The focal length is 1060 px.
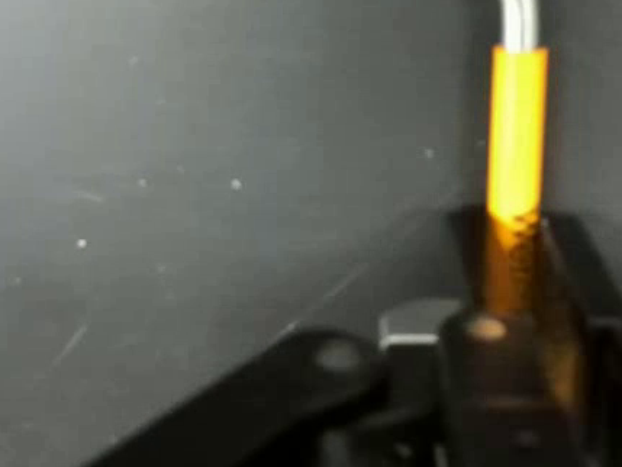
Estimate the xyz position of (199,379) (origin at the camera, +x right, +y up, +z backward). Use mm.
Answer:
(-20, -25, -190)

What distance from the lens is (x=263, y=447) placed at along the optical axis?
10.6 cm

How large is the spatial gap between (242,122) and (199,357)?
0.043m

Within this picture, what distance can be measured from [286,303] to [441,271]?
0.027 metres

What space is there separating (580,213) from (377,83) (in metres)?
0.040

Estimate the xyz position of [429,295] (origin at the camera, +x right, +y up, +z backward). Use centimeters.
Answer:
(2.0, -1.0, -18.0)

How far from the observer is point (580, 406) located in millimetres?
139

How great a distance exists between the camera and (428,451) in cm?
12.5

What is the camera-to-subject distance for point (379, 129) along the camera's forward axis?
6.80 inches

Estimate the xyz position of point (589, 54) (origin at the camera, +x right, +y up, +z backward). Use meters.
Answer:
(0.044, 0.028, -0.165)

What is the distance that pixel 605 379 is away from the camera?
0.438ft

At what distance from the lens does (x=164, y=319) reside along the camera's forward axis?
0.187 meters

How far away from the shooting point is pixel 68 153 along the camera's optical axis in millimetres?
179

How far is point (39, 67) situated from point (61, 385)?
0.057m

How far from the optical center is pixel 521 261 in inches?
6.39

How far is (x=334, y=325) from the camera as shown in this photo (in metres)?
0.184

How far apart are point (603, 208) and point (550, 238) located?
0.063 ft

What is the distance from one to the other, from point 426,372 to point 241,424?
1.14 inches
